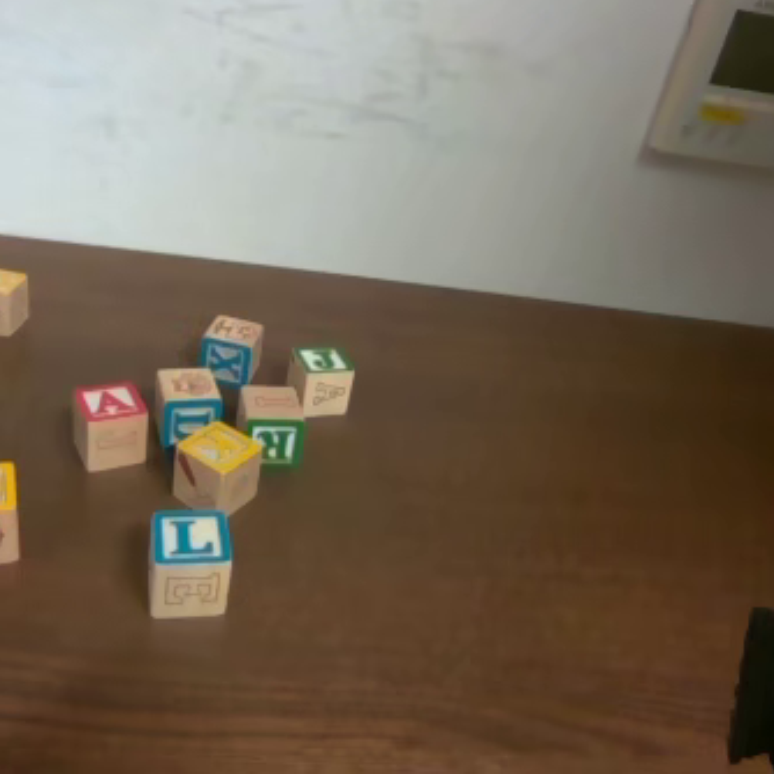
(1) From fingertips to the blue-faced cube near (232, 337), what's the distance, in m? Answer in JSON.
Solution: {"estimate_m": 0.362}
